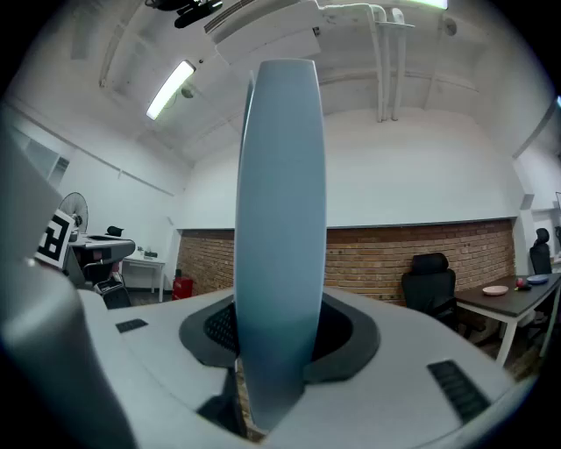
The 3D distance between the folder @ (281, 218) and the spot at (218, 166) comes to 272.8 centimeters.
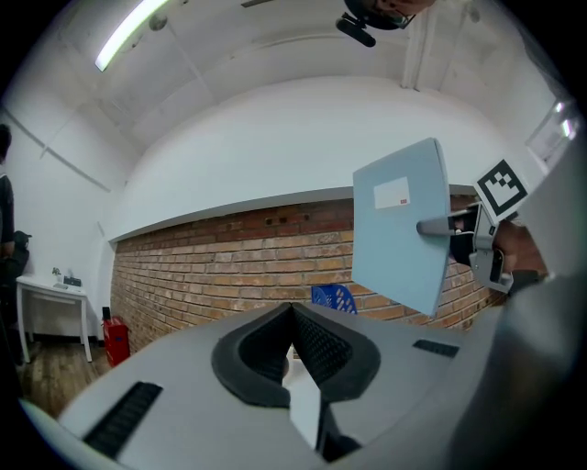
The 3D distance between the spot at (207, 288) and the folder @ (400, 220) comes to 85.2 centimeters.
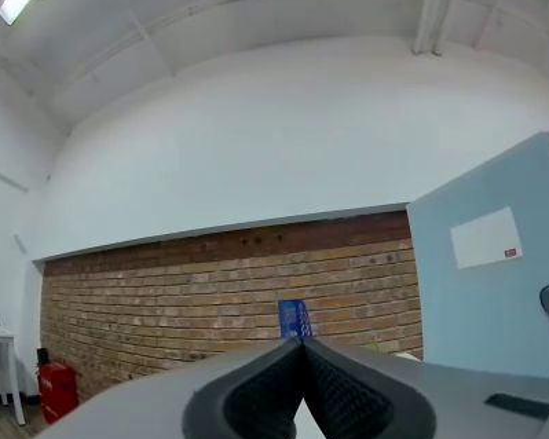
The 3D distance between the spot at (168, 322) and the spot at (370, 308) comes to 107.3 centimeters.
